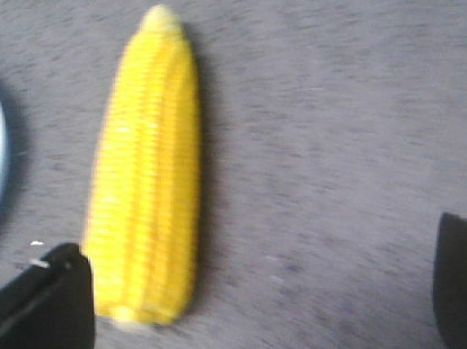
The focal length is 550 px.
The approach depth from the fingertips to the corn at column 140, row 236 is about 116 millimetres.
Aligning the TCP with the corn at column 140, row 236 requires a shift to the left.
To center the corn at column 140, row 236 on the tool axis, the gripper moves 55 millimetres left and 62 millimetres down.
